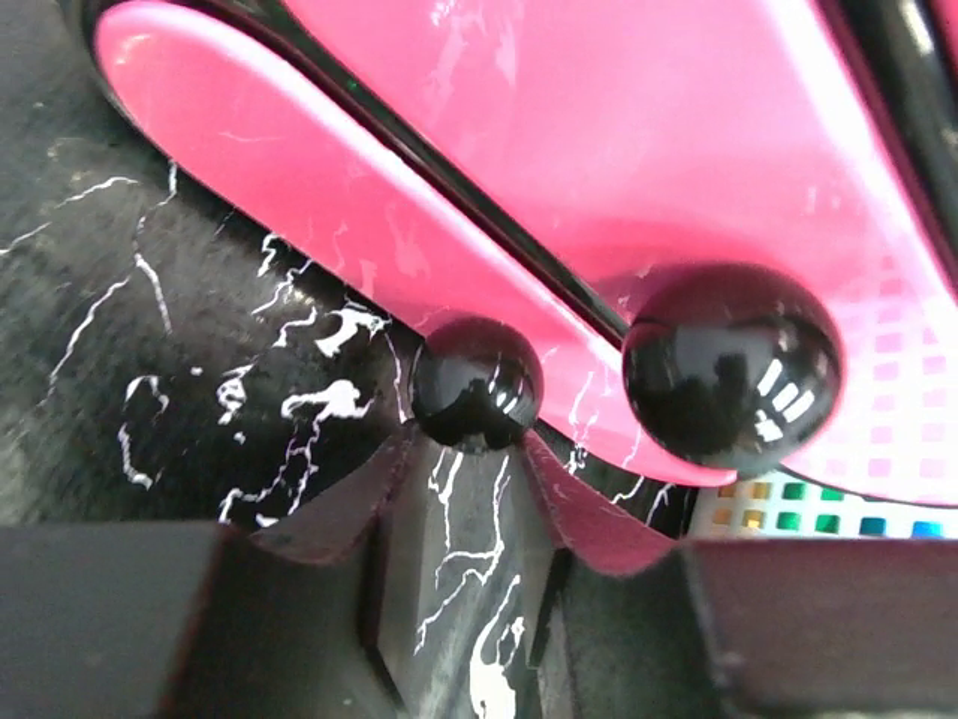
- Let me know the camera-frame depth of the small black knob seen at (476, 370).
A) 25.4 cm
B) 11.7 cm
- B
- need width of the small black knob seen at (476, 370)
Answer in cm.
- 2.8 cm.
